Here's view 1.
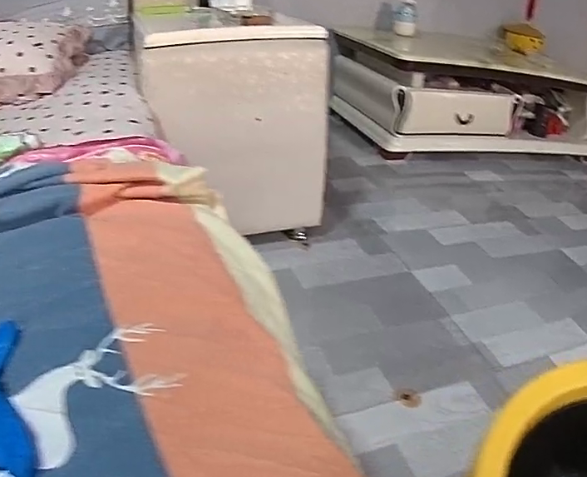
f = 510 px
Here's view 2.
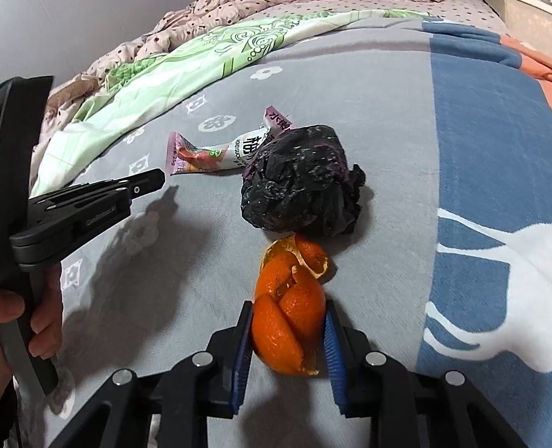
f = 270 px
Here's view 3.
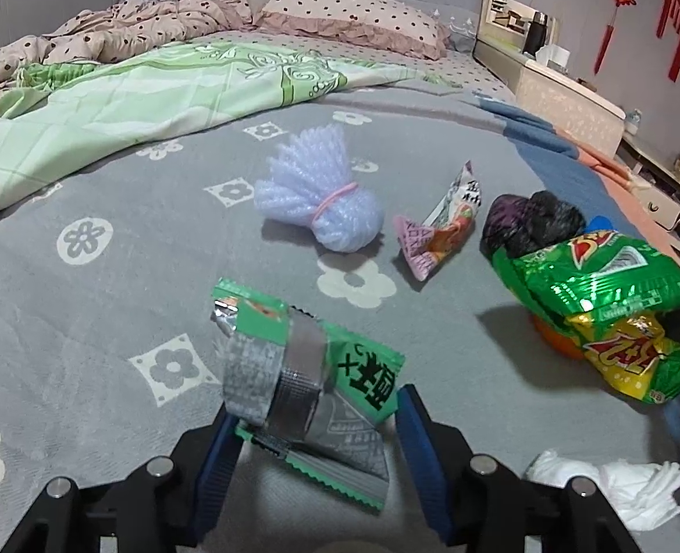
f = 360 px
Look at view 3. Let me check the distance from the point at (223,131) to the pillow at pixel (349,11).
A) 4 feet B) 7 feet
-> A)
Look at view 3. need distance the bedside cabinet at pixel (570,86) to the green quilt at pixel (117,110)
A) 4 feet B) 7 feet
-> A)
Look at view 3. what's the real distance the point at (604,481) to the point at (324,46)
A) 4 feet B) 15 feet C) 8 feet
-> A)
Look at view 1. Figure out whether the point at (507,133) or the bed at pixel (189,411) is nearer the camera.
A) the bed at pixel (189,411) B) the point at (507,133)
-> A)
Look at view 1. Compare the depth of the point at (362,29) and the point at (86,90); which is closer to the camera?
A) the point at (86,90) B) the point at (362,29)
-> A)
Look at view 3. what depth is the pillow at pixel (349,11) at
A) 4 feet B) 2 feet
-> A)
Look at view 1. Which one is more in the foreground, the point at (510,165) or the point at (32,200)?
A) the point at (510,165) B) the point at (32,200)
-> B)
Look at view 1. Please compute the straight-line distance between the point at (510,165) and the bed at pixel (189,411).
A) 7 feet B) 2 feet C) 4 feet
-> A)
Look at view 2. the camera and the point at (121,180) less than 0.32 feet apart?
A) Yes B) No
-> B)
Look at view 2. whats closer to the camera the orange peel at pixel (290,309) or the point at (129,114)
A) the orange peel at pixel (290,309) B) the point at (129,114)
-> A)
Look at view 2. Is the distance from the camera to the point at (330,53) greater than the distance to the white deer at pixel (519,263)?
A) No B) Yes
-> B)
